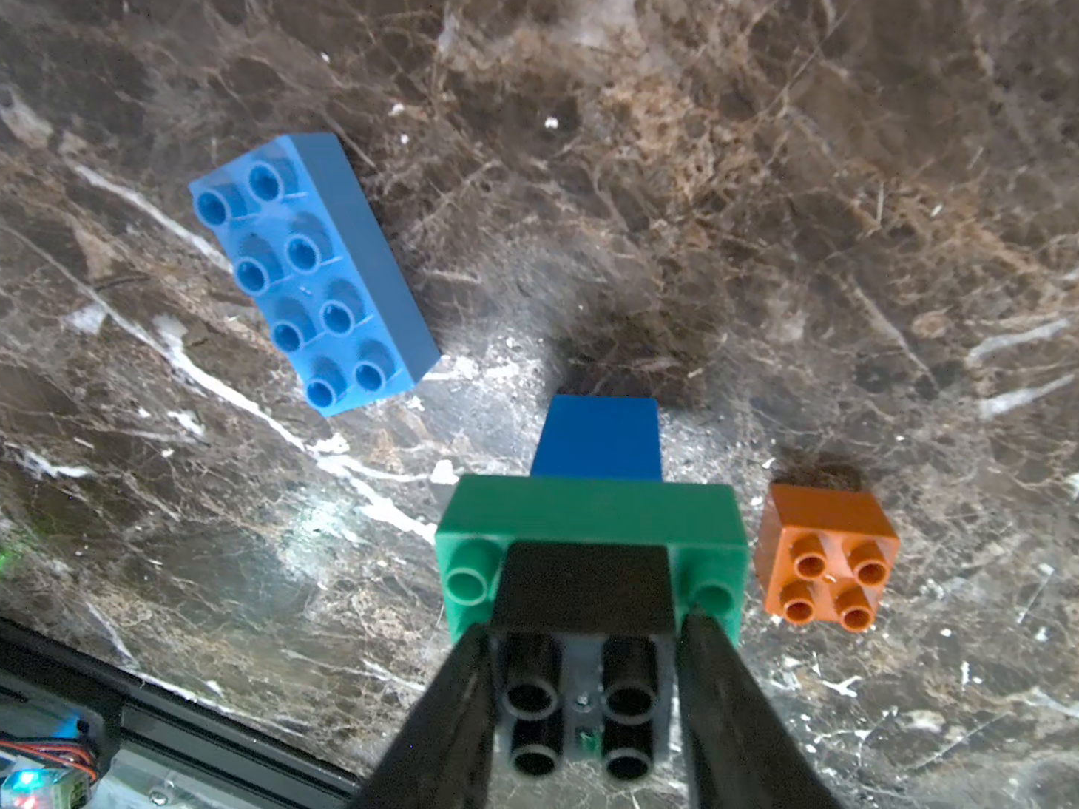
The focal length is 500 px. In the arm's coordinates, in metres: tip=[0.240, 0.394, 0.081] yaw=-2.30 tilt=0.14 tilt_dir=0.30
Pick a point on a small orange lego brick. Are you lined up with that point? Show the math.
Small orange lego brick: pixel (827, 548)
Where the gripper would land: (595, 646)
Gap right in the picture ≈ 0.059 m
Gap up in the picture ≈ -0.015 m, after correcting for the viewing angle (in raw pixels, the point is above the landing spot)
Picture right, in the arm's axes = (cos(yaw), sin(yaw)) = (cos(-2.30), sin(-2.30)) = (-0.666, -0.746)
Picture up, in the arm's axes = (-sin(yaw), cos(yaw)) = (0.746, -0.666)
Move = gap right · picture right + gap up · picture up = 0.059 · (-0.666, -0.746) + (-0.015) · (0.746, -0.666) = (-0.050, -0.034) m
Target = tip + move = (0.240, 0.394) + (-0.050, -0.034) = (0.190, 0.360) m
Length of the move = √((-0.050)² + (-0.034)²) = 0.060 m
Lined up (within 0.02 m)? 0.060 ≥ 0.02, so no
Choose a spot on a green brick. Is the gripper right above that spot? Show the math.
Green brick: pixel (501, 511)
Where the gripper would land: (595, 646)
Gap right in the picture ≈ -0.023 m
Gap up in the picture ≈ 0.015 m
Picture right, in the arm's axes = (cos(yaw), sin(yaw)) = (cos(-2.30), sin(-2.30)) = (-0.666, -0.746)
Picture up, in the arm's axes = (-sin(yaw), cos(yaw)) = (0.746, -0.666)
Move = gap right · picture right + gap up · picture up = -0.023 · (-0.666, -0.746) + 0.015 · (0.746, -0.666) = (0.027, 0.007) m
Target = tip + move = (0.240, 0.394) + (0.027, 0.007) = (0.267, 0.401) m
Length of the move = √(0.027² + 0.007²) = 0.028 m
Lined up (within 0.02 m)? 0.028 ≥ 0.02, so no
